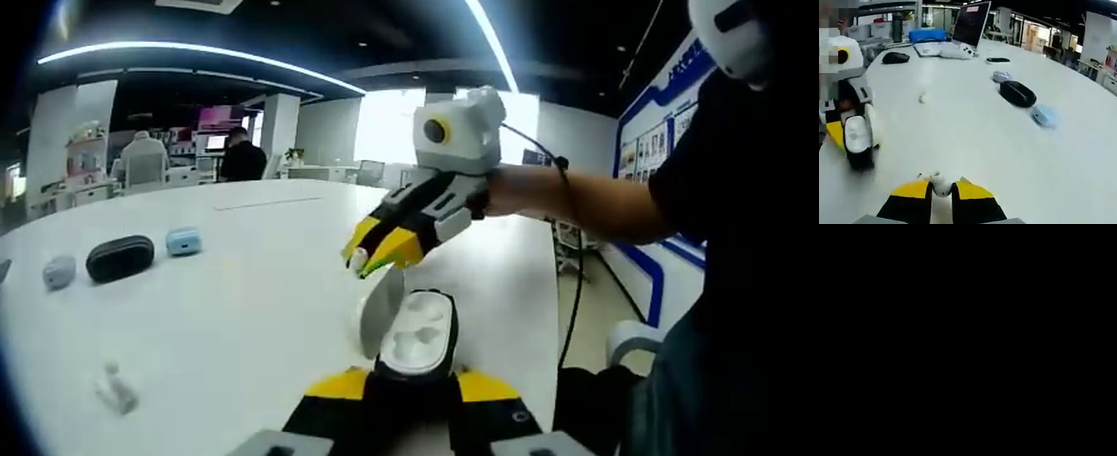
line length the mouse at (895, 58) to the surface at (1004, 177) (centimetres) = 49.3
line length the laptop at (969, 30) to the earbud at (922, 97) (centimetres) = 57.5
line length the surface at (893, 40) to the case at (857, 132) (centimetres) = 111.0
